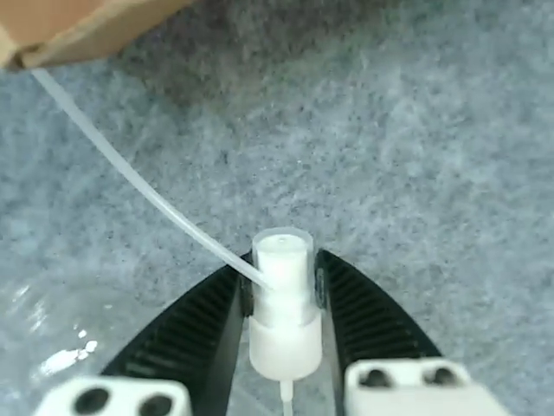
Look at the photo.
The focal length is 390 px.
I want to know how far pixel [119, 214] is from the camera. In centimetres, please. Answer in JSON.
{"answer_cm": 12.7}

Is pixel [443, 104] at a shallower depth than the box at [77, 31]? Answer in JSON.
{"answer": false}

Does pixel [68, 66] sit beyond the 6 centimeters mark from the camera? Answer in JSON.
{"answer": true}

